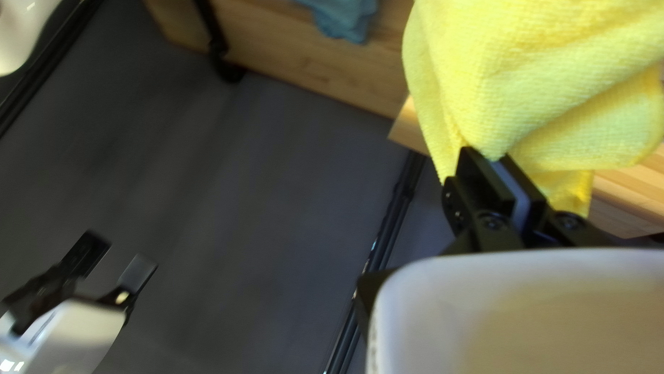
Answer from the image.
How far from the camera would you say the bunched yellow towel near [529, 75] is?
0.122 m

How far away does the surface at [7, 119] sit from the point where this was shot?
0.780 m

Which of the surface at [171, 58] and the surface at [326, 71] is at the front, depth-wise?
the surface at [326, 71]

